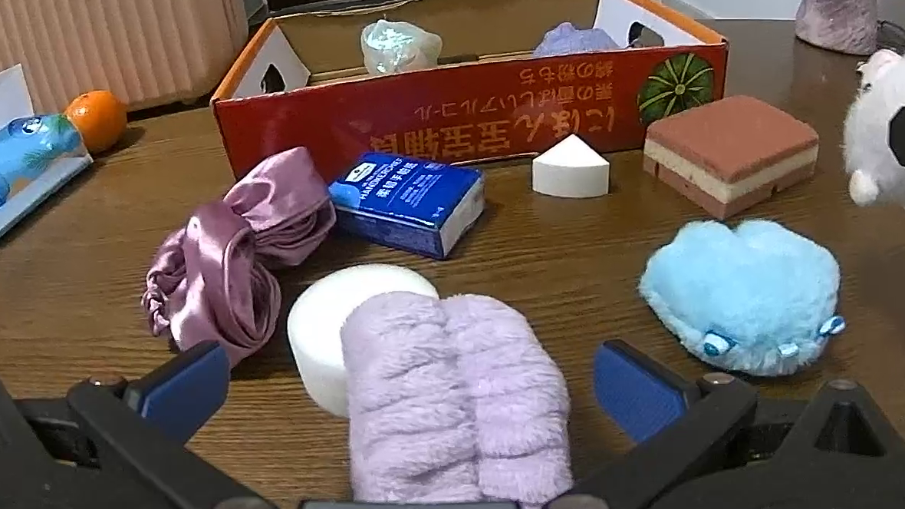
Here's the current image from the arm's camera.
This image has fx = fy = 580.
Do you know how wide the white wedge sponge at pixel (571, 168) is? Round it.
approximately 4 cm
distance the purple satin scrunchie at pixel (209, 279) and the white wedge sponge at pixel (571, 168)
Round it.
approximately 20 cm
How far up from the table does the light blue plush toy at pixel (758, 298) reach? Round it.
approximately 4 cm
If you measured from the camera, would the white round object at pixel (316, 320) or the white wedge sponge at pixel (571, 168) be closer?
the white round object
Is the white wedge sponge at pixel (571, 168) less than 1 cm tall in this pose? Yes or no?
no
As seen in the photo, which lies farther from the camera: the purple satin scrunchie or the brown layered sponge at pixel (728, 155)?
the brown layered sponge
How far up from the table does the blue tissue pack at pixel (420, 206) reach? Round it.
approximately 3 cm
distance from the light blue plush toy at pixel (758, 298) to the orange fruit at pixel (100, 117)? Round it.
approximately 50 cm
